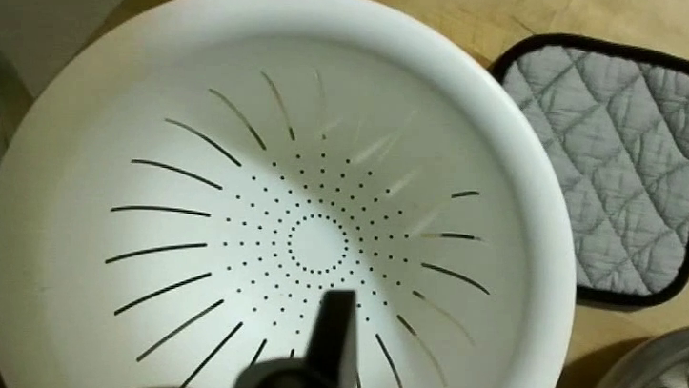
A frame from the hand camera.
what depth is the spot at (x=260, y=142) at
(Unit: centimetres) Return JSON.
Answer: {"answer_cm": 44.1}
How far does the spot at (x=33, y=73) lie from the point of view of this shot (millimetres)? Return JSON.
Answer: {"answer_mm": 473}
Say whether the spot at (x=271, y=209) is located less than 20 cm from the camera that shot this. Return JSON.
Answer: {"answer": false}
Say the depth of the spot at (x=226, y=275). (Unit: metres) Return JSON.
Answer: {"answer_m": 0.457}
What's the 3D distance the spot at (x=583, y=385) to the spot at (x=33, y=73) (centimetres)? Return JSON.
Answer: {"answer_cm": 41.8}
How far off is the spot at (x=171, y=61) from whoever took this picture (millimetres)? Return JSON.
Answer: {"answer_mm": 319}
